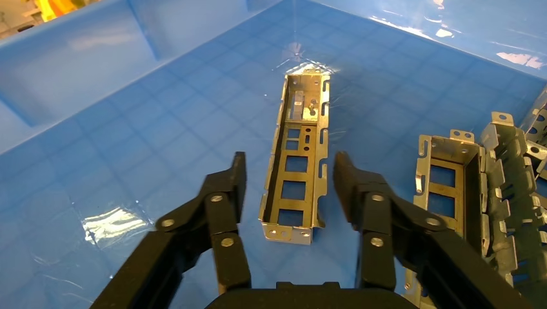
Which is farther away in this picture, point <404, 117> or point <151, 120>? point <151, 120>
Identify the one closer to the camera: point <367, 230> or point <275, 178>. point <367, 230>
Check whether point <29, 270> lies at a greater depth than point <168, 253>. yes
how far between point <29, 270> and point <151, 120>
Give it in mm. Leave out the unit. 131
